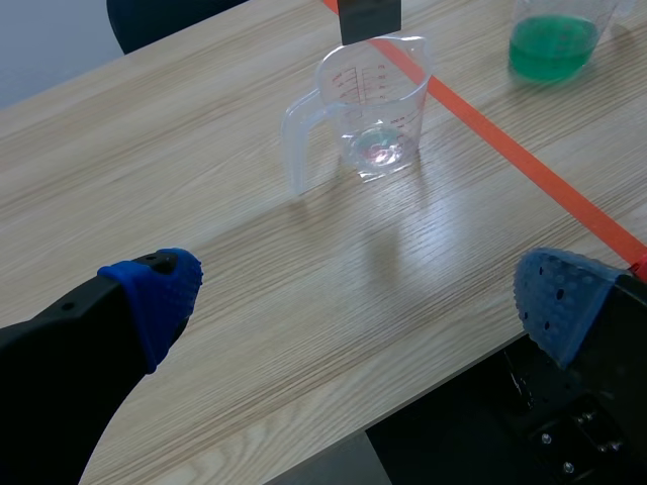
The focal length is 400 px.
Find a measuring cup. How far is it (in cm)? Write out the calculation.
Position in the image: (371, 105)
Edges: (282, 127), (424, 97)
Apparent size = √((424 - 282)² + (127 - 97)²) = 145 px
Actual size ≈ 11.2 cm
Distance from the camera = focal length · actual size / apparent size = 400 · 11.2 / 145 = 30.9 cm
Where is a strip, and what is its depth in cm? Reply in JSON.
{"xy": [578, 206], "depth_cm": 31.1}
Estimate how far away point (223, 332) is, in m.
0.308
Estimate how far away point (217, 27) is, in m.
0.558
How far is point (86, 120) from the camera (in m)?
0.495
